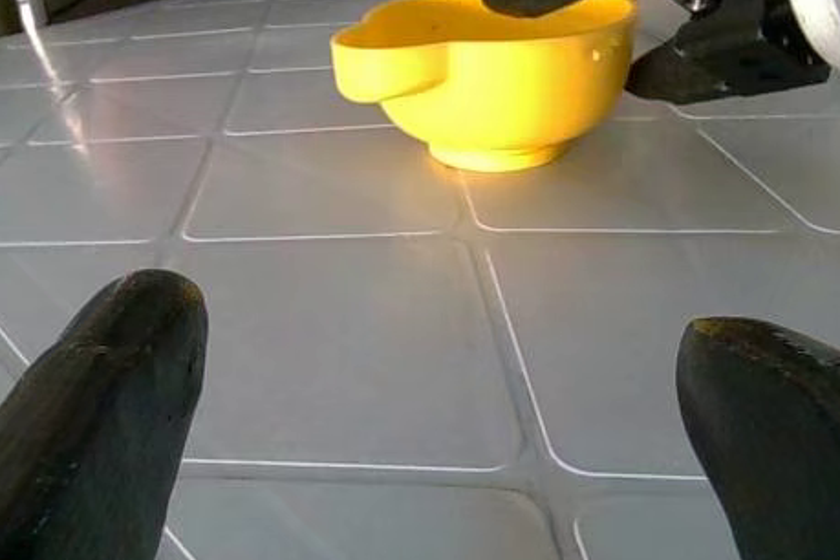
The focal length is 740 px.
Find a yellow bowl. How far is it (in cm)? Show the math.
Position in the image: (495, 90)
Endpoints: (339, 86), (626, 72)
Apparent size = sqrt((626 - 339)^2 + (86 - 72)^2) = 287 px
True size ≈ 10.6 cm
Distance = focal length * true size / apparent size = 740 * 10.6 / 287 = 27.3 cm
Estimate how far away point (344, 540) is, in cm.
14.6
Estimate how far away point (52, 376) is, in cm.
7.0
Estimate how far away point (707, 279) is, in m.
0.215
